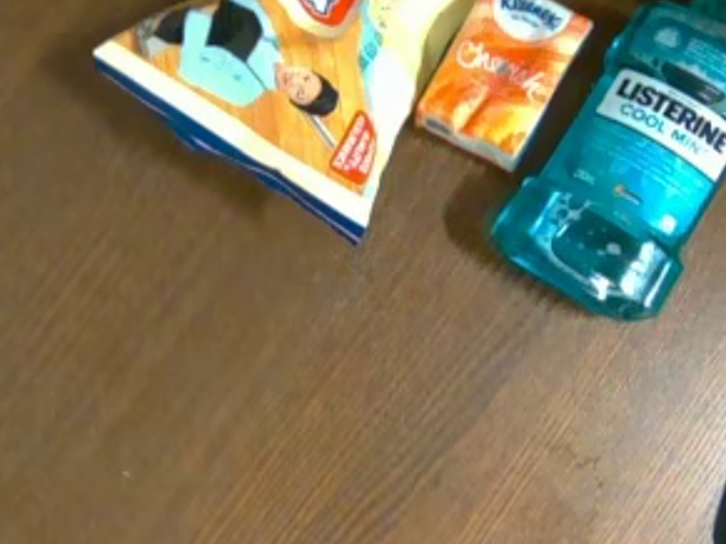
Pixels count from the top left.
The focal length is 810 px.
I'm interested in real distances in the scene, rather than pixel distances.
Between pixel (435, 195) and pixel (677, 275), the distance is 0.111 m.
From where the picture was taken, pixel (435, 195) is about 0.384 m away.
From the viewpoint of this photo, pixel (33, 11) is 0.400 m away.
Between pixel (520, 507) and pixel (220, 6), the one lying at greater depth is pixel (520, 507).
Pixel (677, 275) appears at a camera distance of 0.350 m.
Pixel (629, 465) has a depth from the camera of 0.369 m.
